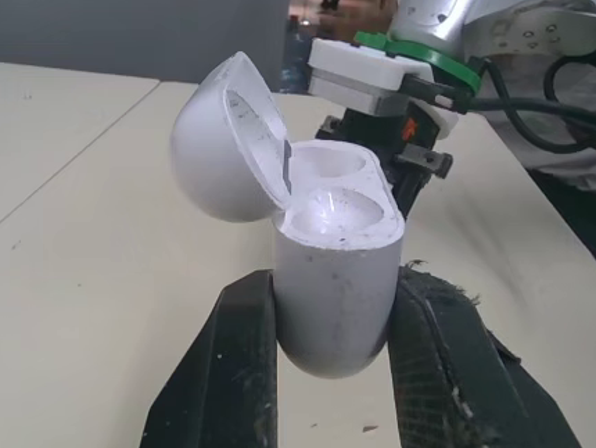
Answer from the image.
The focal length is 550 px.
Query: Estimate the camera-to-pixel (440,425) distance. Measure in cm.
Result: 6.6
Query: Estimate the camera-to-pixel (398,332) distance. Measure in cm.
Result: 8.4
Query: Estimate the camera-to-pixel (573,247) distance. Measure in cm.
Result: 37.9
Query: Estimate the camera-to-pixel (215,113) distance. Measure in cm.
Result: 8.4
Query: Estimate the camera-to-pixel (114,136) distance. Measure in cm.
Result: 48.9
